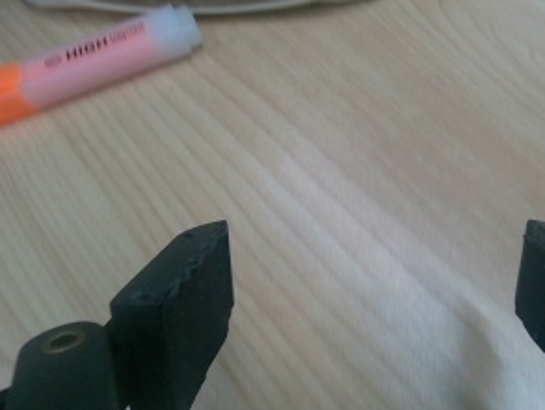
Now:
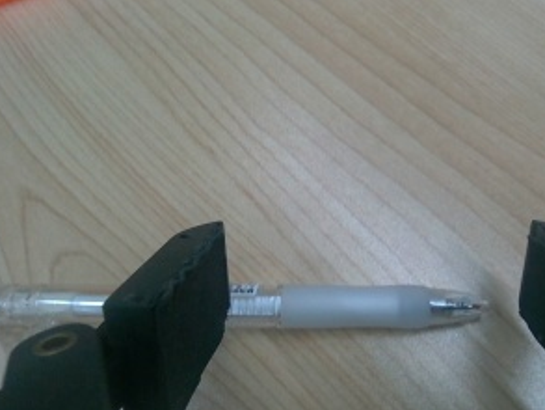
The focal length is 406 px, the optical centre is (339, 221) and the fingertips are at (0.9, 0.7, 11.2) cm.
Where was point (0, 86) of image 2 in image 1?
out of view
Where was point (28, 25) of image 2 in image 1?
[15, 150]
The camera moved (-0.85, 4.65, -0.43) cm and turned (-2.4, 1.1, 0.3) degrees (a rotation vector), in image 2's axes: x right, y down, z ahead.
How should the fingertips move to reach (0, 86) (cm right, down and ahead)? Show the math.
In image 1: out of view, so can't triangulate
Depth ≈ 15.9 cm
Right of the camera = (x − centre x) × depth ÷ focal length = (0 − 339) × 15.9 ÷ 406 = -13.3 cm
Down from the camera = (y − centre y) × depth ÷ focal length = (86 − 221) × 15.9 ÷ 406 = -5.3 cm
From the fingertips = (right, down, depth) − fingertips = (-13.3, -5.3, 15.9) − (0.9, 0.7, 11.2) = (-14.2, -6.0, 4.7) cm
If I closed now, would that point be between the fingertips? no
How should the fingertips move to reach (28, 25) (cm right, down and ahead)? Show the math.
In image 1: (15, 150)
Lens distortion: small
Corrected for the turn = (15, 150) rotated by (2.4, -1.1, -0.3) degrees = (-1, 133)
Parallax in y = 133 − 25 = 108 px
Pixels from centre = 133 − 221 = -88 px
Depth = (focal length × move down − pixels from centre × move ahead) ÷ parallax = (406 × 4.65 − (-88) × (-0.43)) ÷ 108 = (1887.9 − 37.84) ÷ 108 = 1850.06 ÷ 108 = 17.1 cm
Right of the camera = (x − centre x) × depth ÷ focal length = (28 − 339) × 17.1 ÷ 406 = -13.1 cm
Down from the camera = (y − centre y) × depth ÷ focal length = (25 − 221) × 17.1 ÷ 406 = -8.3 cm
From the fingertips = (right, down, depth) − fingertips = (-13.1, -8.3, 17.1) − (0.9, 0.7, 11.2) = (-14.0, -9.0, 5.9) cm
If I closed now, would that point be between the fingertips? no
